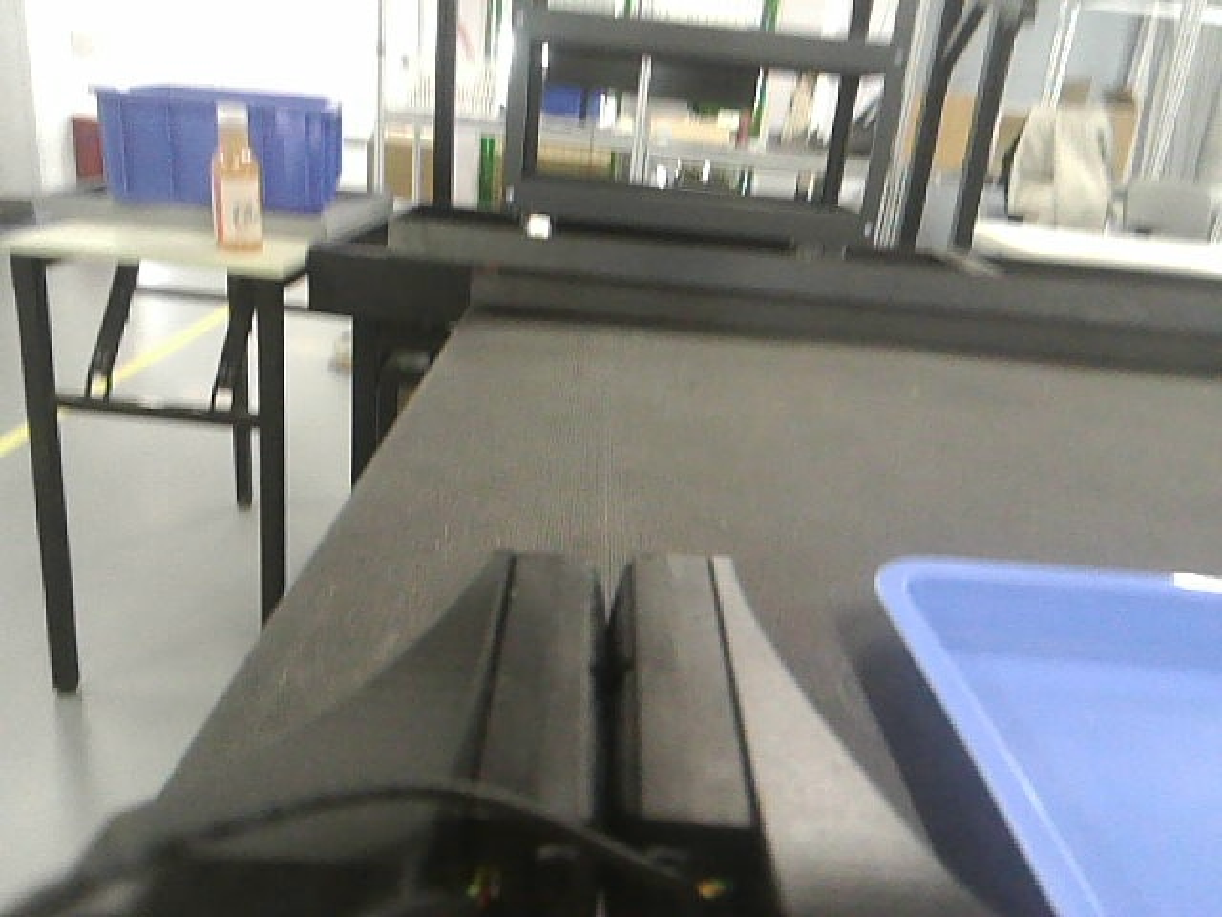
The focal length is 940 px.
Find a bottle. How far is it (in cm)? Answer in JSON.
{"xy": [235, 167], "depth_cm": 121.1}
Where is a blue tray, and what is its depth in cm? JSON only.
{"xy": [1075, 679], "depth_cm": 40.4}
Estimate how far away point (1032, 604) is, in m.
0.42
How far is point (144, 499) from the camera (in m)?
2.15
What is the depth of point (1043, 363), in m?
0.94
